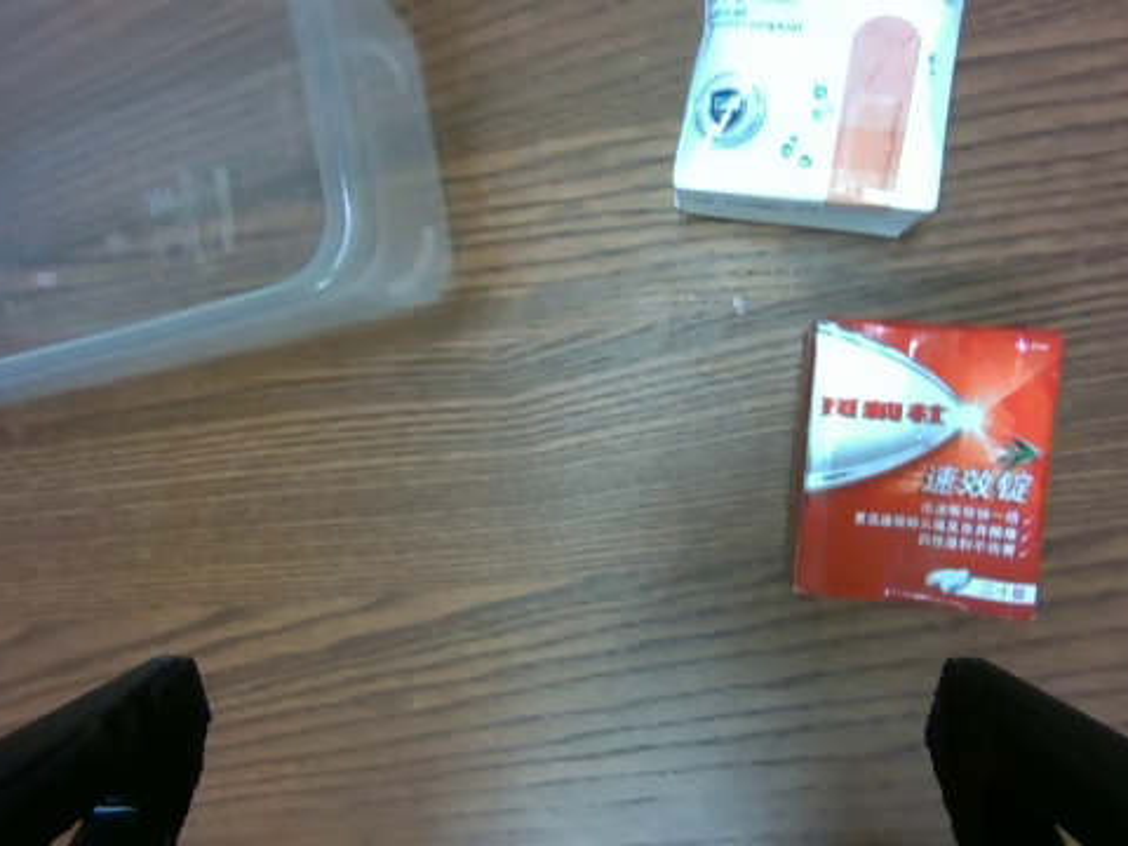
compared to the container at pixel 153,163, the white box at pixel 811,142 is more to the right in this shot.
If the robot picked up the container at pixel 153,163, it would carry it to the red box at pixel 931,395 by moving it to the right in the frame.
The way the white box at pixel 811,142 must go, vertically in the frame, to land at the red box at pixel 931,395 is down.
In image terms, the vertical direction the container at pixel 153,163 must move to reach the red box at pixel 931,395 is down.
